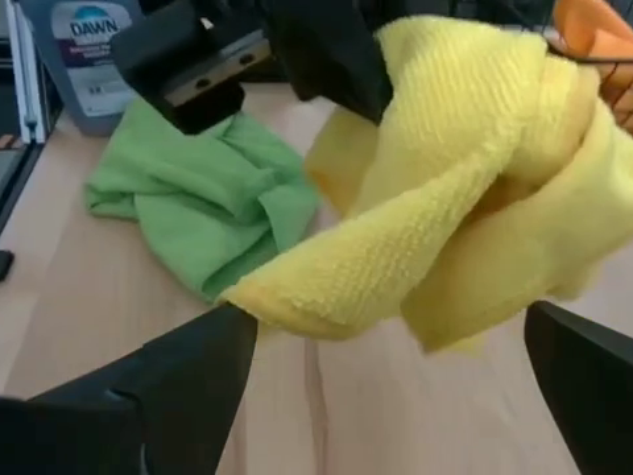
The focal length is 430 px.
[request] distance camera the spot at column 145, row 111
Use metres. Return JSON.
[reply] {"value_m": 0.399}
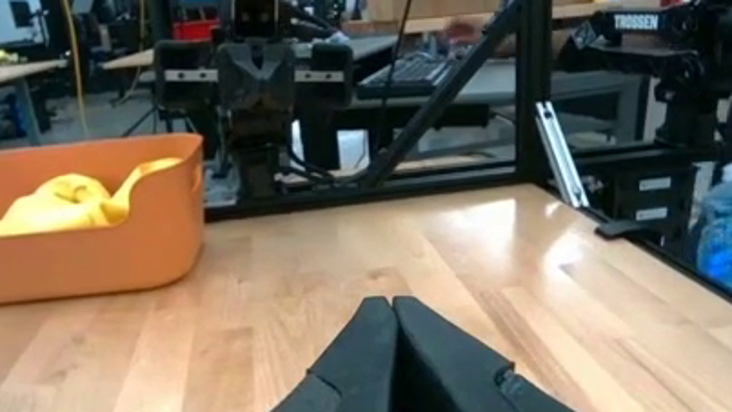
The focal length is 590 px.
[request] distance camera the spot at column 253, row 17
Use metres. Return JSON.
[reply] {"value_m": 0.587}
